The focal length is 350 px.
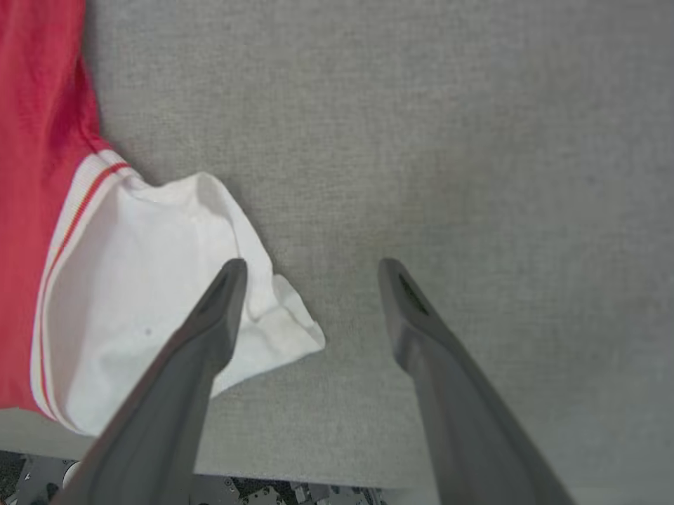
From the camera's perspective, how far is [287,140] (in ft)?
0.503

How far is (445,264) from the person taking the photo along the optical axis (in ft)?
0.508

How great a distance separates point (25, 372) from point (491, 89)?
258 mm

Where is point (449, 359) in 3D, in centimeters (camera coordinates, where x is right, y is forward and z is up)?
(2.4, 7.5, -2.3)

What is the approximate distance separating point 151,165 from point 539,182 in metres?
0.175

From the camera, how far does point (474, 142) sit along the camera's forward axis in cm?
15.0

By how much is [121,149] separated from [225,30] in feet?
0.246

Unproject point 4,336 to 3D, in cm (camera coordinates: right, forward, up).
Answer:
(-17.1, 15.8, -4.4)

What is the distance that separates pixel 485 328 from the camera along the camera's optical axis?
0.159 m

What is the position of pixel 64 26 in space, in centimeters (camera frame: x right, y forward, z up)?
(-12.3, 13.9, 10.3)

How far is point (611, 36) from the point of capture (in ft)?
0.478

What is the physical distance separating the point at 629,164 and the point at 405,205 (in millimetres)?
94

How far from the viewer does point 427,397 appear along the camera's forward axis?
76 mm

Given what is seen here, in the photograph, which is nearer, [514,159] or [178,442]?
[178,442]

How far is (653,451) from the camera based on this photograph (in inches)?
6.42

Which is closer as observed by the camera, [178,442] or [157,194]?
[178,442]

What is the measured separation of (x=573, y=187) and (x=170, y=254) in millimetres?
176

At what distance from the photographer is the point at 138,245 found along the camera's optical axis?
0.144 metres

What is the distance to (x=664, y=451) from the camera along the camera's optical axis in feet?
0.535

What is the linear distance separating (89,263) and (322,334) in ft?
0.353
